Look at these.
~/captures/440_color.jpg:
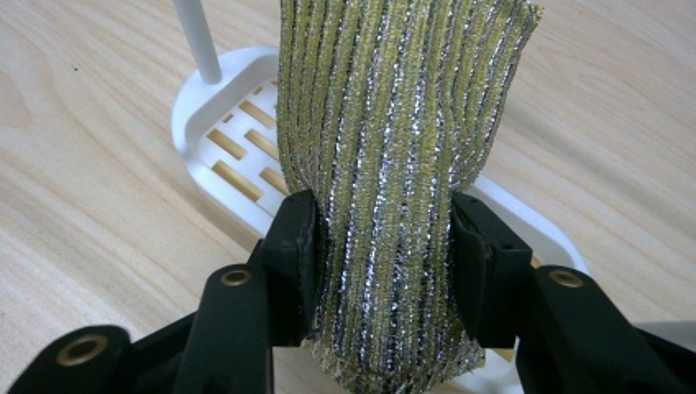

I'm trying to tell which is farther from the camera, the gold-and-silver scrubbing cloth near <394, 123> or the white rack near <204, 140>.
the white rack
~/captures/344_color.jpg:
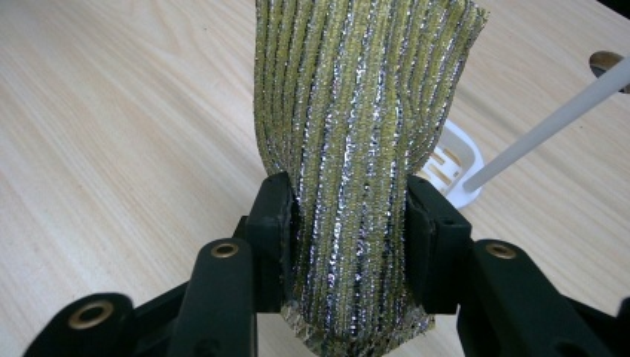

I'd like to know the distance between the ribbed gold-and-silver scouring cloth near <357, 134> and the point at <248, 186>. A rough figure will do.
roughly 13 centimetres
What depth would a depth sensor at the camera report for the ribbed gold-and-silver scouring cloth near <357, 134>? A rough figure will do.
roughly 8 centimetres
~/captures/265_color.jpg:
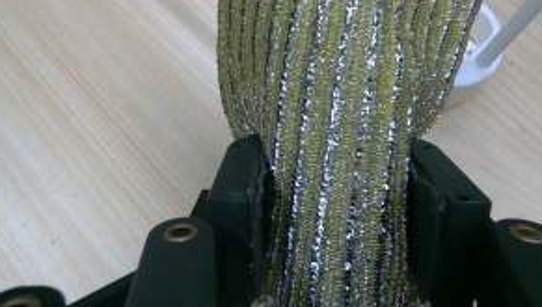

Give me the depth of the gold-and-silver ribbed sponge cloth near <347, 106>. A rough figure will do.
roughly 8 centimetres
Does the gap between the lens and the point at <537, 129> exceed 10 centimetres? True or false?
true
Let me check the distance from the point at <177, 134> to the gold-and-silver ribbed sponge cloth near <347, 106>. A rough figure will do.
roughly 13 centimetres
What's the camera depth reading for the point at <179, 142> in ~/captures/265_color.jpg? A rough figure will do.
roughly 20 centimetres
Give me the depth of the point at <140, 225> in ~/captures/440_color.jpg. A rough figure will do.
roughly 14 centimetres
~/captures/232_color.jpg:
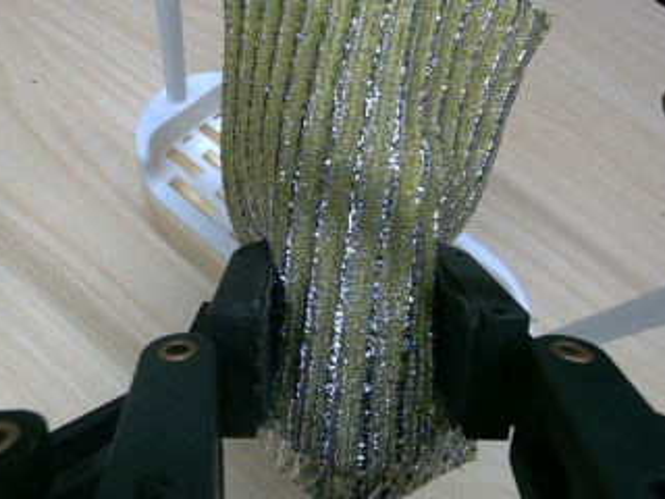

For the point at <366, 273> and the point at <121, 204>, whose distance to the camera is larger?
the point at <121, 204>
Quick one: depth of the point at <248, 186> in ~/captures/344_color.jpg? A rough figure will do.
roughly 20 centimetres
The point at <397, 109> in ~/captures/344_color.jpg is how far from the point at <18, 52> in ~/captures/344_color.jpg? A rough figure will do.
roughly 28 centimetres
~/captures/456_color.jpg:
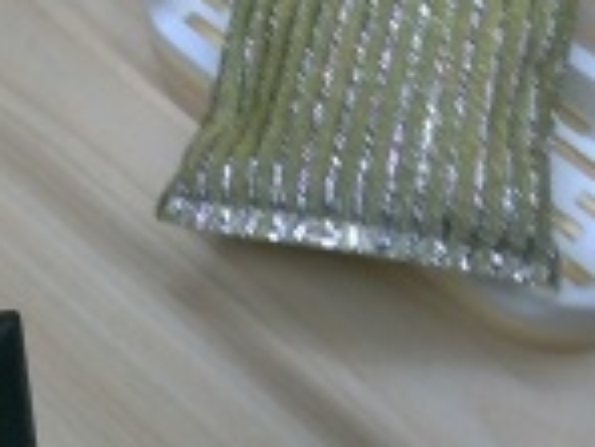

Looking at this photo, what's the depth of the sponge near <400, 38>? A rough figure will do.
roughly 21 centimetres
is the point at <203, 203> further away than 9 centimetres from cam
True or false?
true
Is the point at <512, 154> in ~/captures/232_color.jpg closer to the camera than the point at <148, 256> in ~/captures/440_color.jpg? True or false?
false
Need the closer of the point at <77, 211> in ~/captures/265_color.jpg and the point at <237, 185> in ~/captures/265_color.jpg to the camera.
the point at <237, 185> in ~/captures/265_color.jpg
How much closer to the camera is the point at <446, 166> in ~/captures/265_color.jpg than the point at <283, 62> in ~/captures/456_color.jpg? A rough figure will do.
12 centimetres
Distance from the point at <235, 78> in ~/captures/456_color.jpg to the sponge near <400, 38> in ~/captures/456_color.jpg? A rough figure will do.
roughly 4 centimetres
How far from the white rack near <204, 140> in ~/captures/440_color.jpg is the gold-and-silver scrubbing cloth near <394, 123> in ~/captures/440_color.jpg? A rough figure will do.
roughly 9 centimetres
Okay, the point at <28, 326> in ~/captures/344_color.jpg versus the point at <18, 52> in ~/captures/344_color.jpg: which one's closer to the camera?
the point at <28, 326> in ~/captures/344_color.jpg
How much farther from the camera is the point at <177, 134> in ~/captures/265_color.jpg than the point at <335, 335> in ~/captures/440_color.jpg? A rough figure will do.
11 centimetres
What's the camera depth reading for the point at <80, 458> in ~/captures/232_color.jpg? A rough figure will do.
roughly 6 centimetres
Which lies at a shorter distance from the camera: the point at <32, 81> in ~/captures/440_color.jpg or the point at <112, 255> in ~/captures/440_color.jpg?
the point at <112, 255> in ~/captures/440_color.jpg
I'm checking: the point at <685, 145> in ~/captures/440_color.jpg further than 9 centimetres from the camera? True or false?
true
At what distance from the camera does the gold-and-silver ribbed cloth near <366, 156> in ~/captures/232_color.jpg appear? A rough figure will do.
roughly 8 centimetres
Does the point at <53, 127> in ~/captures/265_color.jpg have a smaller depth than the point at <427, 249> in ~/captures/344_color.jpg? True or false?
false
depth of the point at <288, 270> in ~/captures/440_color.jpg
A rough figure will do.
roughly 7 centimetres
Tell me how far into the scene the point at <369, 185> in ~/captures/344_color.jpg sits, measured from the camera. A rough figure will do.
roughly 8 centimetres
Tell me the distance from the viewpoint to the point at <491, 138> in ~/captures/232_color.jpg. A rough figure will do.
roughly 9 centimetres
